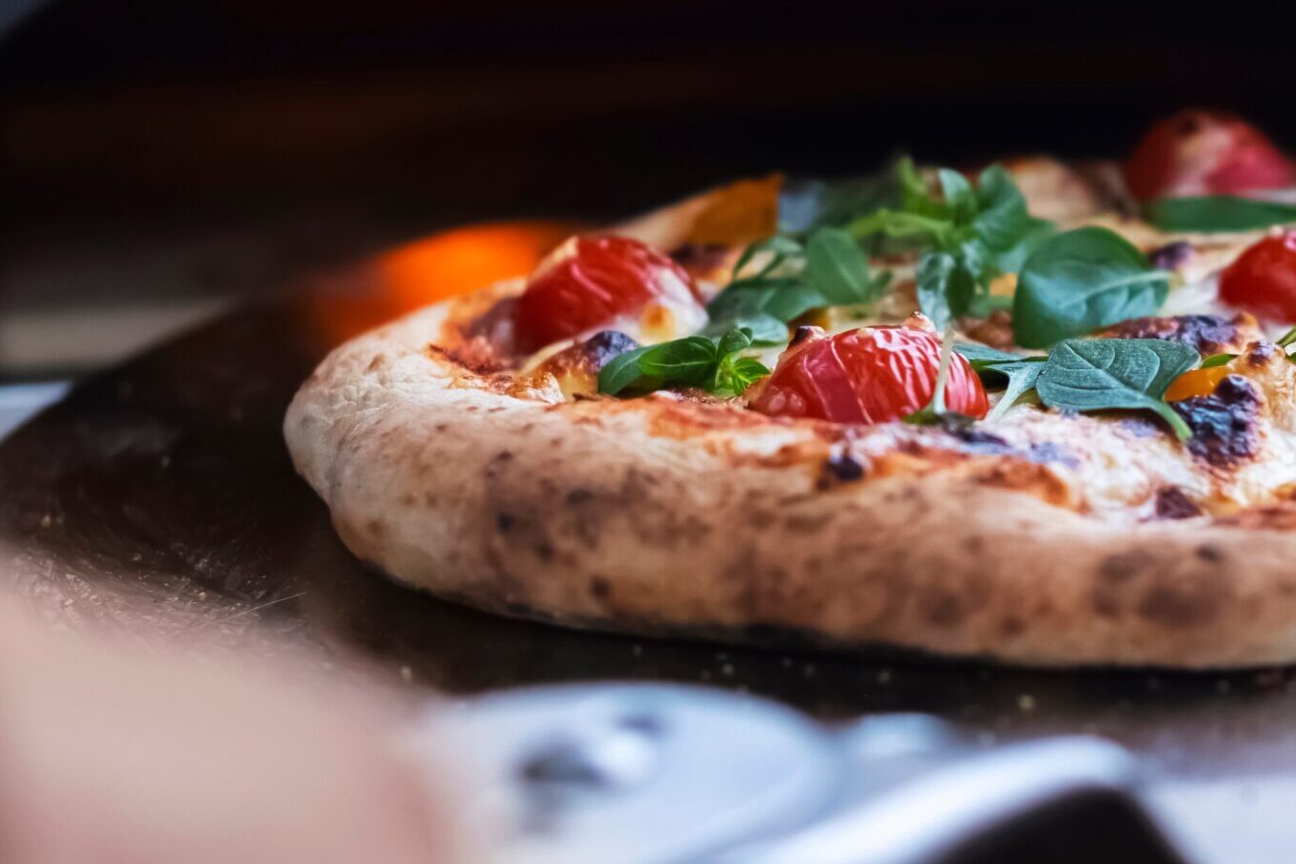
[INFO] spatial distance the baked pizza crust located at (1121, 583) to the pizza located at (1182, 406) (centimetres): 6
[INFO] longest side of the roasted cherry tomato half located at (867, 377) (centimetres): 4
[INFO] the pizza camera depth (centimetres): 45
